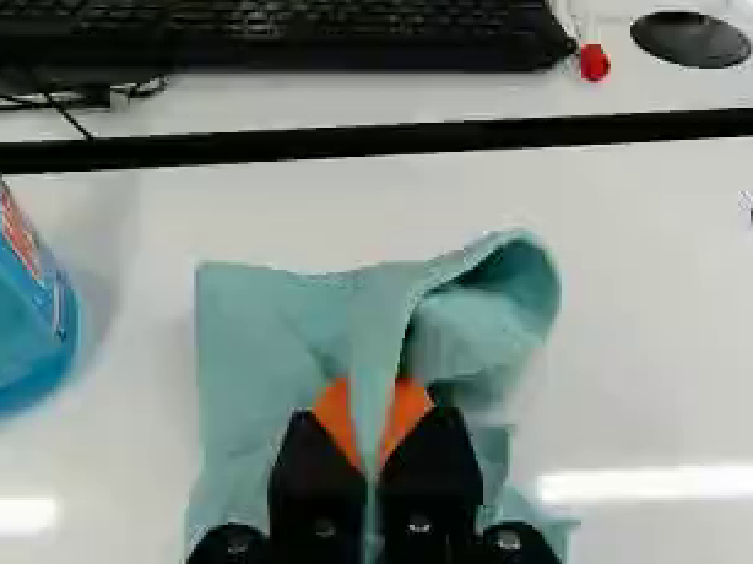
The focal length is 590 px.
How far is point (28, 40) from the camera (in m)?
0.40
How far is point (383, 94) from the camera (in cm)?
41.6
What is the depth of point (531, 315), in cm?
19.4
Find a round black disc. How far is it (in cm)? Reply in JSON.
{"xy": [685, 38], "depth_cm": 46.3}
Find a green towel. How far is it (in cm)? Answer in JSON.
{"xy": [288, 342], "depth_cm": 23.4}
